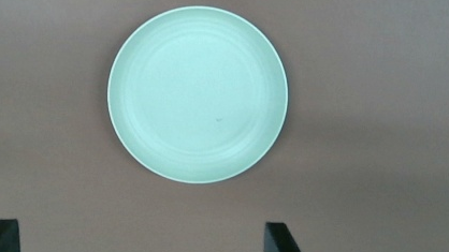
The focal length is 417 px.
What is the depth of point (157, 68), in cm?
54.4
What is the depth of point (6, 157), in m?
0.580
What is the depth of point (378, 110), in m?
0.541
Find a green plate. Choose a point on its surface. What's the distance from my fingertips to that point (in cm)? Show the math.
Where the fingertips would meet: pixel (145, 230), depth ≈ 16.4 cm
Green plate: pixel (198, 96), depth ≈ 54.7 cm
Ahead = object depth − fingertip depth = 54.7 − 16.4 = 38.3 cm
Right of the fingertips ≈ 4.3 cm
Down from the fingertips ≈ -3.9 cm
Straight-line distance = √(ahead² + right² + down²) = √(38.3² + 4.3² + (-3.9)²) = 38.7 cm
